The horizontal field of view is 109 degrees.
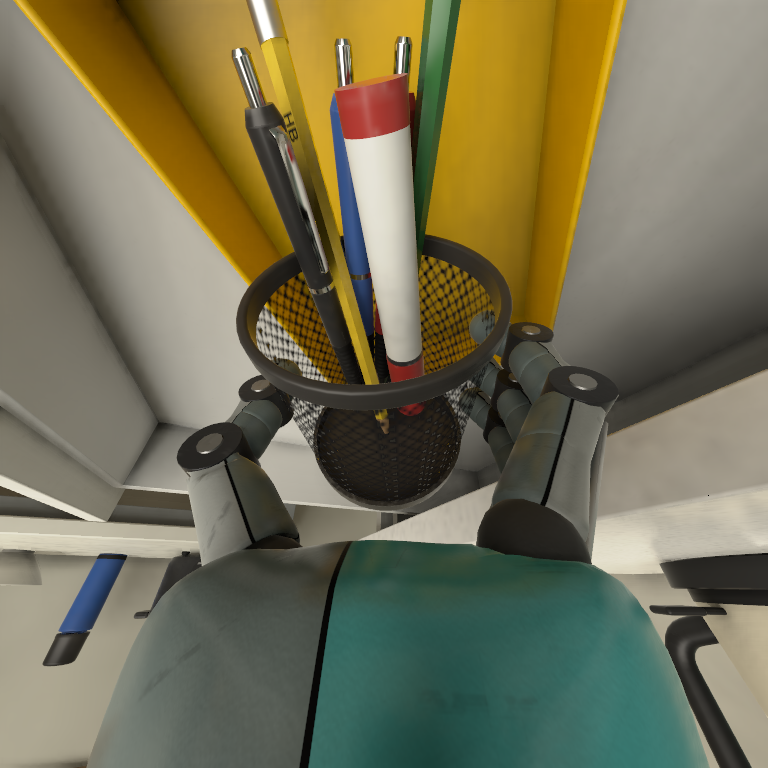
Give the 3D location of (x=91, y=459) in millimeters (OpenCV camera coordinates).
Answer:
(-256, 66, 237)

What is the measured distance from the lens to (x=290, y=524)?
6.5cm

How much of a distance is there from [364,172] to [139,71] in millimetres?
105

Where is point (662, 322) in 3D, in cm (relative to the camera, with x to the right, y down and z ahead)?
(21.6, -4.8, 21.0)

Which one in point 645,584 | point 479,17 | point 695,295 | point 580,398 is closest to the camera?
point 580,398

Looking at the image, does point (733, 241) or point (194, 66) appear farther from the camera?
point (733, 241)

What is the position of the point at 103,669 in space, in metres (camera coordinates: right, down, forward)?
(-0.909, 0.925, 0.877)

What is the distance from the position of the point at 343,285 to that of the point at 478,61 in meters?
0.100

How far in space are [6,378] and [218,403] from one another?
0.158 m

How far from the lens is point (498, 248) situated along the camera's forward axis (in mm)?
161

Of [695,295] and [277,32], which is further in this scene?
[695,295]

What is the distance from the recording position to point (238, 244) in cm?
13.0

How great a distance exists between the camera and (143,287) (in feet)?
0.614

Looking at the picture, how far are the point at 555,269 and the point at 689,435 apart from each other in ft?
0.286

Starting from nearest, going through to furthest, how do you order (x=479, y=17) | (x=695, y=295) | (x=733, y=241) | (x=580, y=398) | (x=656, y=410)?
(x=580, y=398), (x=479, y=17), (x=733, y=241), (x=695, y=295), (x=656, y=410)

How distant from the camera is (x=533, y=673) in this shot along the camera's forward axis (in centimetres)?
2.5

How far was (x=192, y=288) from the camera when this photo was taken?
0.188 m

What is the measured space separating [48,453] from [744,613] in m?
0.559

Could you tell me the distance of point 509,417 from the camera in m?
0.091

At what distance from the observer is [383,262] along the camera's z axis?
0.287 feet

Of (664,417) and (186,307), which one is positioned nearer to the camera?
(664,417)

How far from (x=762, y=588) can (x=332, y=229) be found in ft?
1.251

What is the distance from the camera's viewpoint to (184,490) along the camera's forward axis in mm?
313
